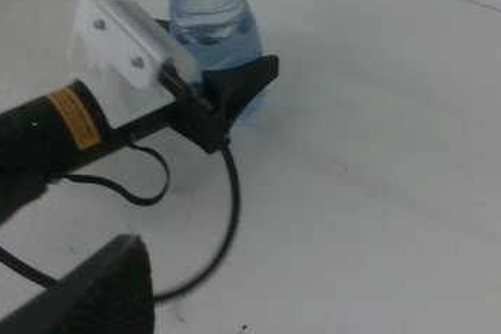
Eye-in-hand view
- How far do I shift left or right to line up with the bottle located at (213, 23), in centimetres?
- About 7.6 cm to the left.
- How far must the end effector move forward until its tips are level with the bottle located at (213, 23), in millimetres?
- That'd be 346 mm.
